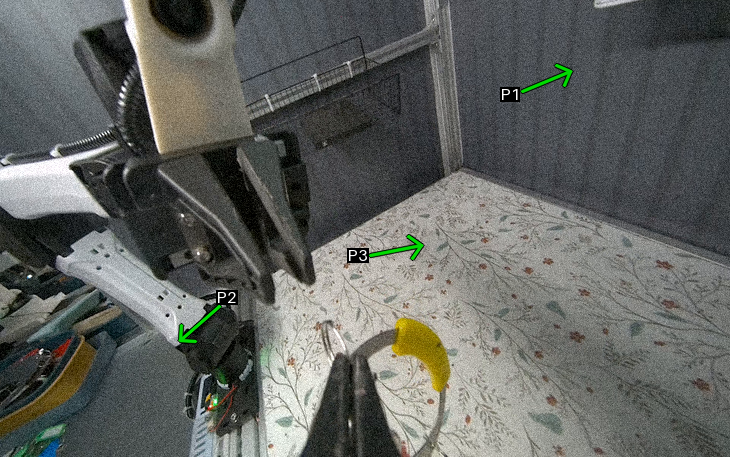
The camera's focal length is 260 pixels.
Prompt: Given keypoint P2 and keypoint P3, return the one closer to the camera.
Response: Keypoint P2

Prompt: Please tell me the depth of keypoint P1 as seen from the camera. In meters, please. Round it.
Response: About 0.48 meters

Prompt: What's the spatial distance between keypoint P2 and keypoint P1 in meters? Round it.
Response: About 0.82 meters

